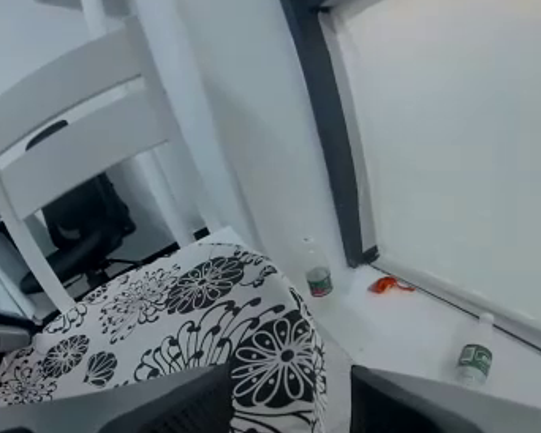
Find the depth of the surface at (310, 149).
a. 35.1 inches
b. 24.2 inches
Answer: b
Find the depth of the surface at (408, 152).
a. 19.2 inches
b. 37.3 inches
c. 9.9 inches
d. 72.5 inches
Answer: a
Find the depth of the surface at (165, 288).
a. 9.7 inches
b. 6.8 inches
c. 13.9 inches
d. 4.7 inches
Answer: a
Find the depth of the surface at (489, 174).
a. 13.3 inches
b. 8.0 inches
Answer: a
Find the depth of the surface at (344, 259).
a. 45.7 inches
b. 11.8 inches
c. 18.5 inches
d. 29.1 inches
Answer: d
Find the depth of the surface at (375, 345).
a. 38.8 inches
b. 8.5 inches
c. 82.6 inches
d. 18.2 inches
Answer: d
